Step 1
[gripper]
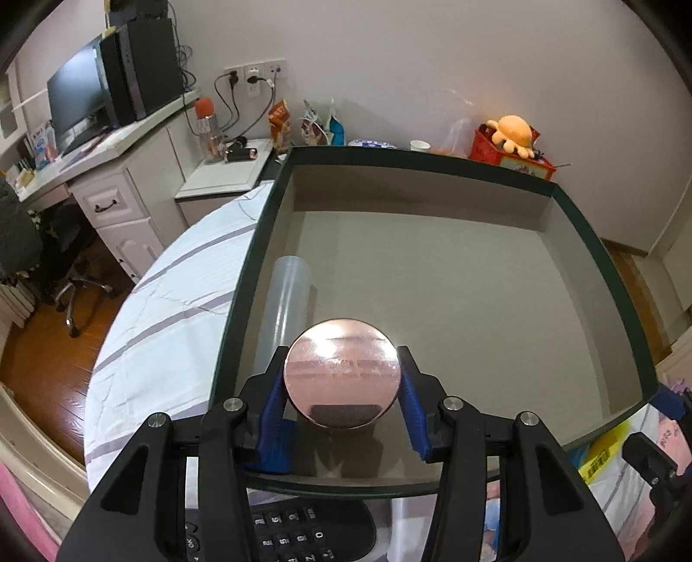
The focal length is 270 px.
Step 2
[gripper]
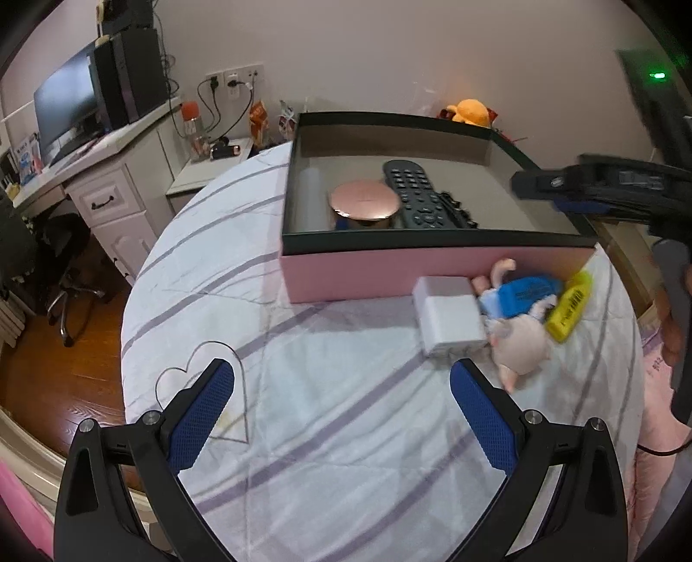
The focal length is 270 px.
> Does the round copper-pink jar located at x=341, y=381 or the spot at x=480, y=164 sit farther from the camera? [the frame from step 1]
the spot at x=480, y=164
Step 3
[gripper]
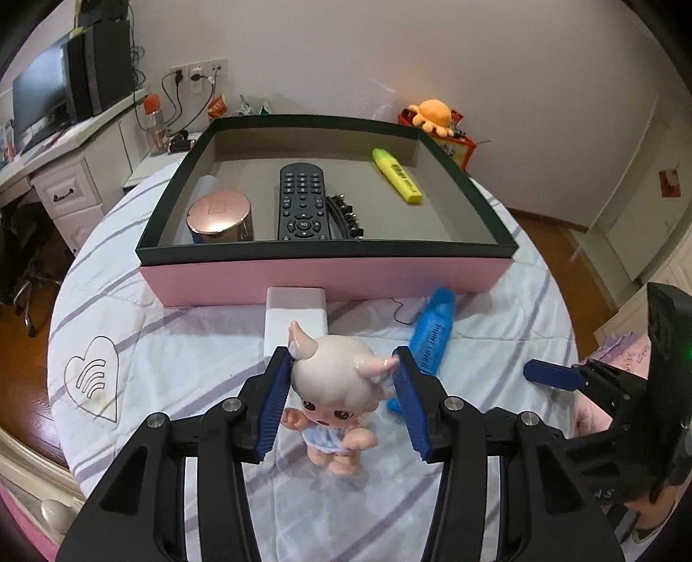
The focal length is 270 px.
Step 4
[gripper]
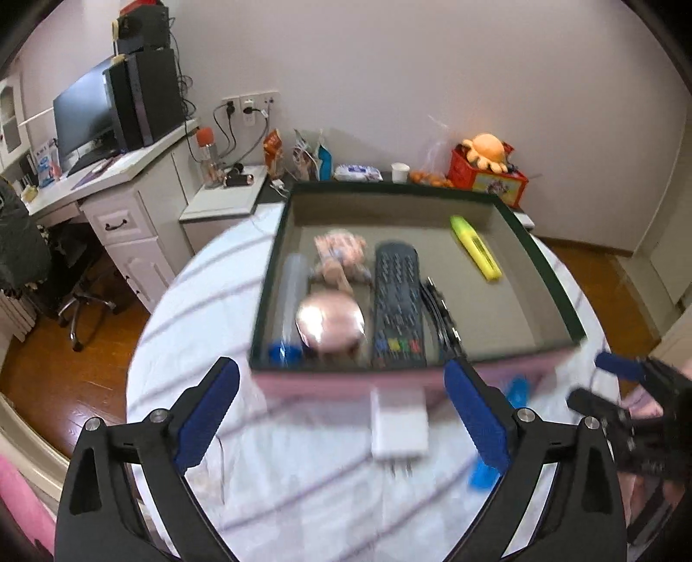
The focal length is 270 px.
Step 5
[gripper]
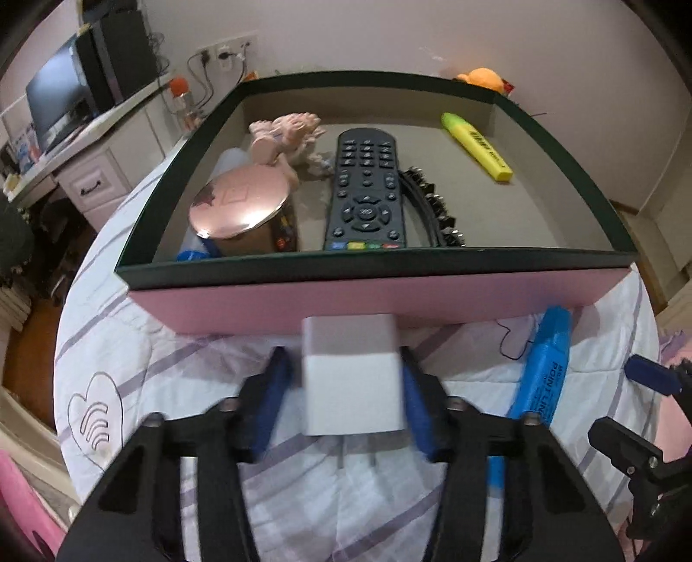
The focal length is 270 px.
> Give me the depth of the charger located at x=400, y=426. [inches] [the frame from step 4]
6.4 in
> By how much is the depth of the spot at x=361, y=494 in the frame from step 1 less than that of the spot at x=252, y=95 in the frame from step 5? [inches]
5.5 in
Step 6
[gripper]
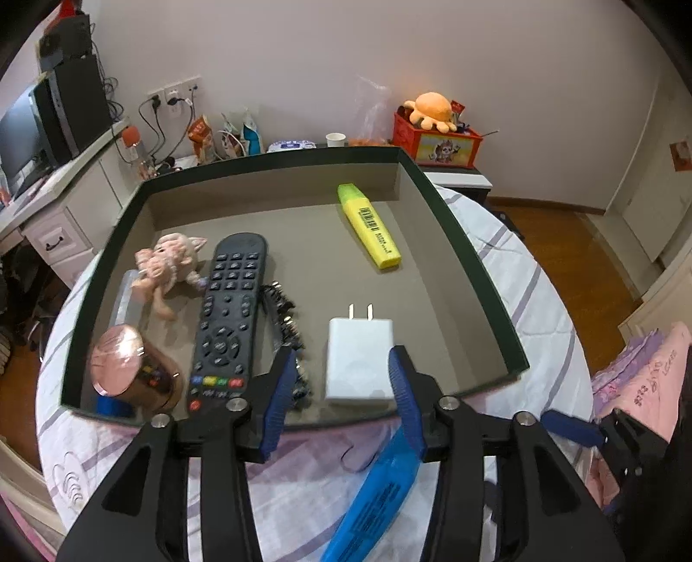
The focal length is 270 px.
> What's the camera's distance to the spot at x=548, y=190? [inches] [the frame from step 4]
45.3 in
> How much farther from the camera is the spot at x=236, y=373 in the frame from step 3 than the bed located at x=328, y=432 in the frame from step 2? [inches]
1.0 in
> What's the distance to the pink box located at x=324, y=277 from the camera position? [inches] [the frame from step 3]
6.8 in
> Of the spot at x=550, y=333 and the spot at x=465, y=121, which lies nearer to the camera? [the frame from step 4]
the spot at x=550, y=333
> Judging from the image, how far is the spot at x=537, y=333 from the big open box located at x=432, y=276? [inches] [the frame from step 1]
3.8 in
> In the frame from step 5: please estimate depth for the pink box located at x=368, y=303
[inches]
4.0 in
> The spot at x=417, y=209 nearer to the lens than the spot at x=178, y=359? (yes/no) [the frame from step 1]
no
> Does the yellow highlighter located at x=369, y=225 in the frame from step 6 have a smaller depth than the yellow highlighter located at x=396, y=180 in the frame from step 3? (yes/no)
yes
